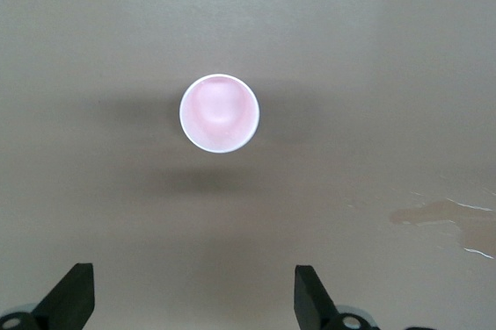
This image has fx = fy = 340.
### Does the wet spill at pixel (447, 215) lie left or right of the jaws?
Confirmed: right.

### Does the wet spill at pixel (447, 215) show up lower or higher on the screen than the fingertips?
The wet spill at pixel (447, 215) is higher in the image.

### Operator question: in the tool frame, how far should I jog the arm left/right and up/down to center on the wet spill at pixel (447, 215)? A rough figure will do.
In the gripper frame, pointing the fingers straight at the wet spill at pixel (447, 215) calls for a shift of 32 cm right and 6 cm down.

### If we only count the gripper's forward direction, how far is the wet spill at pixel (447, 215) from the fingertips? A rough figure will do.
The wet spill at pixel (447, 215) is 28 cm ahead.

